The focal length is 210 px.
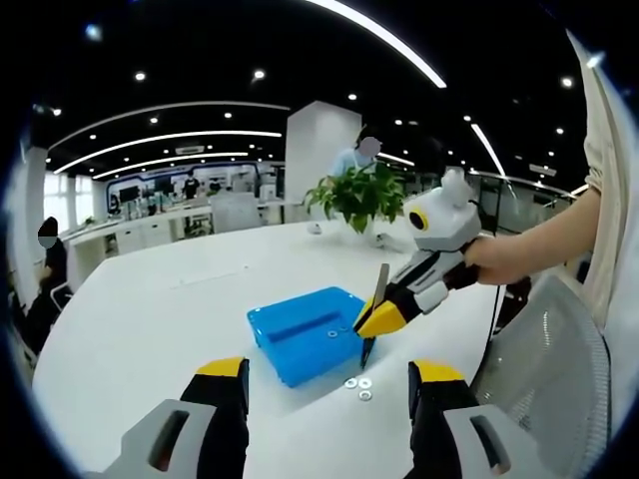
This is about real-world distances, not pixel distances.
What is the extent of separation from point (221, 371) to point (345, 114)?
12.125 feet

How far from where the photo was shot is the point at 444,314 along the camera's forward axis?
0.378 m

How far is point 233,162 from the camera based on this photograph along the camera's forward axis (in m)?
4.437

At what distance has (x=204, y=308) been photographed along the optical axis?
14.35 inches

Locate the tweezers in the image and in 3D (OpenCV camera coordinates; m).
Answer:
(378, 288), at (0.049, 0.031, 0.216)

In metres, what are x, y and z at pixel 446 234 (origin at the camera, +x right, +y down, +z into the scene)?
(0.115, -0.025, 0.188)

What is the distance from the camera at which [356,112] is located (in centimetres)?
295.4

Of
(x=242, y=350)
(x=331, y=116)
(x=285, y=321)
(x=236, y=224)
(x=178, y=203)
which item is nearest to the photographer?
(x=242, y=350)

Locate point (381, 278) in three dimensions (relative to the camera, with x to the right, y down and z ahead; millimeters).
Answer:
(52, 21, 215)

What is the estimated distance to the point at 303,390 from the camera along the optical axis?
8.61 inches

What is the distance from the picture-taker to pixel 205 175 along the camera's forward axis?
4.178 meters

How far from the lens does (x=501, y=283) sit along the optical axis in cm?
19.4

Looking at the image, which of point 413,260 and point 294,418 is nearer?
point 294,418

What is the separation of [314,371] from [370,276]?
0.354 metres

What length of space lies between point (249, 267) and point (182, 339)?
1.089ft

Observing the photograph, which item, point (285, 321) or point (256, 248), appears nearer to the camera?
point (285, 321)

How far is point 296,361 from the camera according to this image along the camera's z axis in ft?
0.684

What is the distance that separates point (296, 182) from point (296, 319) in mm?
3296
